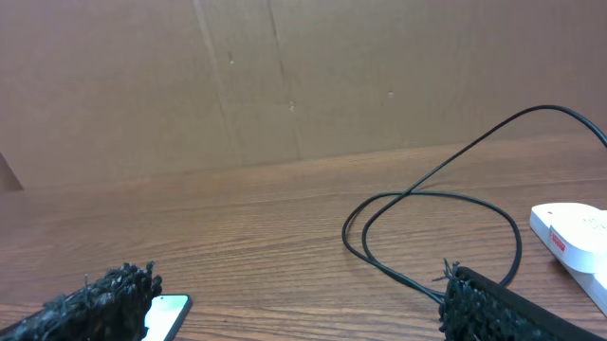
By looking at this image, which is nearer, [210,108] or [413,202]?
[413,202]

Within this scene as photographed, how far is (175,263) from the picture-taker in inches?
16.60

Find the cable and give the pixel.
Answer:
(430, 193)

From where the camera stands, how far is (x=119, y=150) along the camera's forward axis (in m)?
0.75

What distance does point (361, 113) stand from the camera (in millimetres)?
594

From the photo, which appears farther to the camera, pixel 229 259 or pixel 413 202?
pixel 413 202

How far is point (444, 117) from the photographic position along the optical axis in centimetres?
56.7

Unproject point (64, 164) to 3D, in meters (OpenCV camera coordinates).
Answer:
(-0.624, -0.013, 0.806)

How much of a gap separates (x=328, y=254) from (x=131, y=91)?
0.58 m

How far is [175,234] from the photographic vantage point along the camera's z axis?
19.30 inches

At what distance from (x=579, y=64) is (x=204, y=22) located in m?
0.65

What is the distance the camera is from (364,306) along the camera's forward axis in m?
0.30

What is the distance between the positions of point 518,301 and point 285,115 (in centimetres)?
58.0

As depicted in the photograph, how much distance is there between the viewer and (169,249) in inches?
17.95

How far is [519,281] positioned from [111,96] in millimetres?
799

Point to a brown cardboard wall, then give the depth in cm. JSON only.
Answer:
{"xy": [284, 85], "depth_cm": 60.3}

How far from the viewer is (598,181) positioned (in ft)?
1.29

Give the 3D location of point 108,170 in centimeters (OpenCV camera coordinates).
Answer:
(-49.3, 0.2, 78.3)

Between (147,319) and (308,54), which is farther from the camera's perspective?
(308,54)
